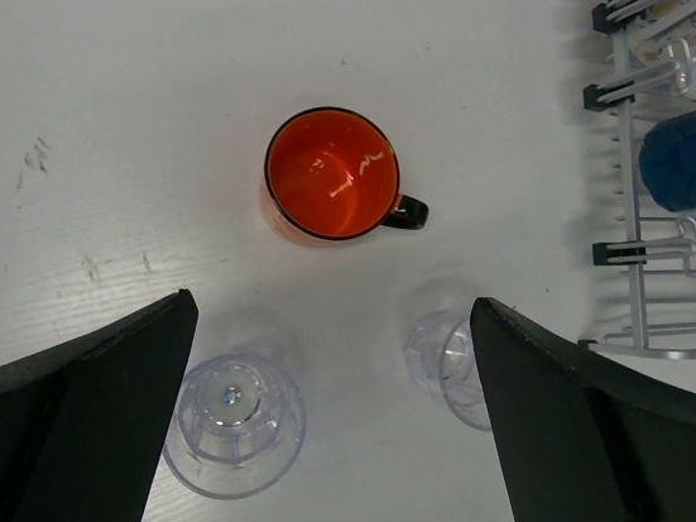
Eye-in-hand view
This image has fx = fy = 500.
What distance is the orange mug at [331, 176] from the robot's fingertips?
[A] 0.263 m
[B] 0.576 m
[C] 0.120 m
[A] 0.263 m

